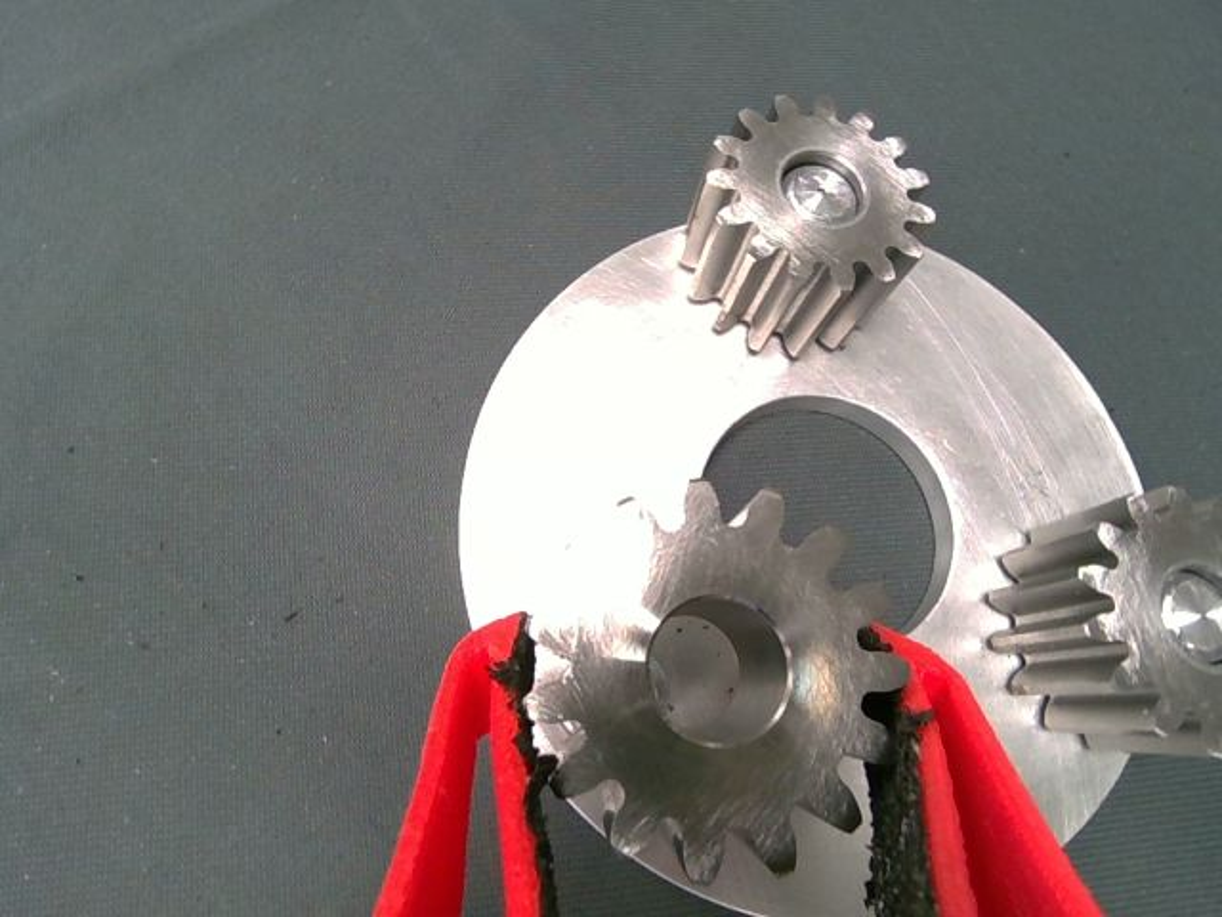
To drag the small shiny metal gear across to the round silver disc, does it go up or down in the image?
down
Direction check: does moving the small shiny metal gear to the round silver disc mean going left or right in the image?
left
Is the small shiny metal gear wider than what fits between fingers that open to 3 inches? Answer yes or no.
no
